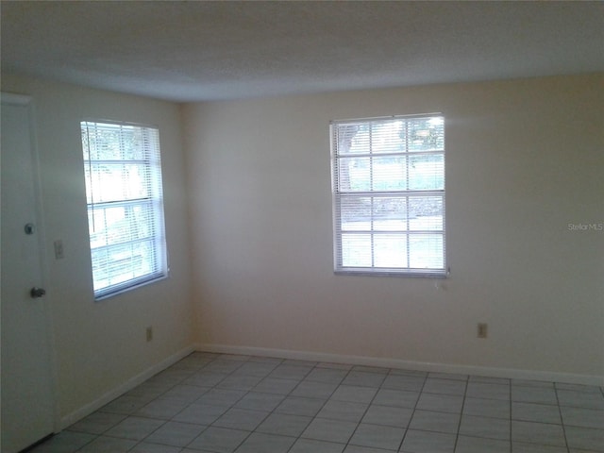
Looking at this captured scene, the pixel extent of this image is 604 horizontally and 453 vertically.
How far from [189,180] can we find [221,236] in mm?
588

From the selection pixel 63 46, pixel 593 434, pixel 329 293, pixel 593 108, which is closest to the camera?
pixel 63 46

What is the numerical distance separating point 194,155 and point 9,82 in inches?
73.6

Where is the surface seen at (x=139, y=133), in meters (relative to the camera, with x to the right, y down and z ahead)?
(-1.30, -0.74, 4.36)

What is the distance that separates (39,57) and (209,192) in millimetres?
2232

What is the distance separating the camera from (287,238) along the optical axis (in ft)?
15.4

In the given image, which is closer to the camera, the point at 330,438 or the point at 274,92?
the point at 330,438

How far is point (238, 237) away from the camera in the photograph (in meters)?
4.86

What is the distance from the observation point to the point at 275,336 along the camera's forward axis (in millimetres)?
4836

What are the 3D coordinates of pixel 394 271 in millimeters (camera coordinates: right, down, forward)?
(754, 363, 4418)

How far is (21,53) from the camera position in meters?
2.71

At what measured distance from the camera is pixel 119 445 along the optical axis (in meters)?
3.34

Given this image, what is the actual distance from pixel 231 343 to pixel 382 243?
1688 mm

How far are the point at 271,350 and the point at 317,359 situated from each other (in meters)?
0.44

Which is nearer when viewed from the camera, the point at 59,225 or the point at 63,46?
the point at 63,46

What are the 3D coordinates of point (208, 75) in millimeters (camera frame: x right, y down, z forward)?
(-594, -952, 3445)

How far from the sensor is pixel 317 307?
15.3 feet

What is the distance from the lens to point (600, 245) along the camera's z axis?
391 cm

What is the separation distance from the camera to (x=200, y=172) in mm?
4906

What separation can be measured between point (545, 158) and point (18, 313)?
144 inches

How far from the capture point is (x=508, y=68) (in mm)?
3527

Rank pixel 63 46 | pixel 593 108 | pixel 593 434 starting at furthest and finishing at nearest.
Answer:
pixel 593 108
pixel 593 434
pixel 63 46
